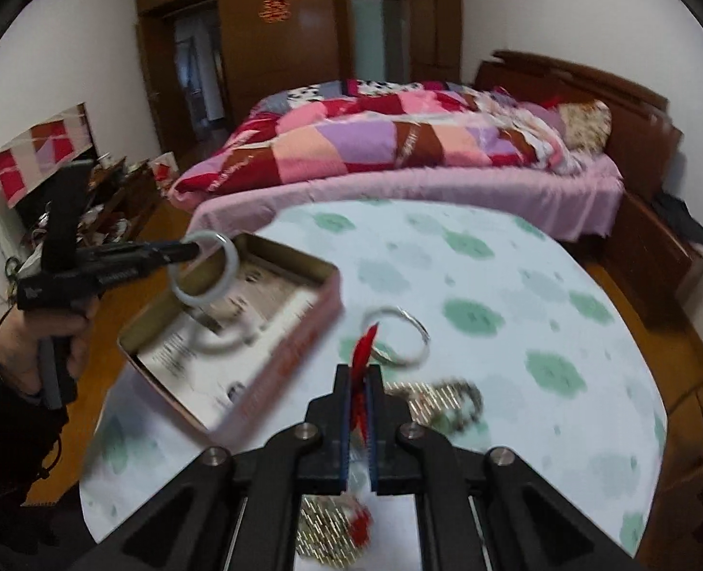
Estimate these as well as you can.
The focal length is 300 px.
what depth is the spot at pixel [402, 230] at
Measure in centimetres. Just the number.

39.5

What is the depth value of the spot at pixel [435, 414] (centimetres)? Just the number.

18.6

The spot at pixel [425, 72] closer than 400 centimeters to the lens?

yes

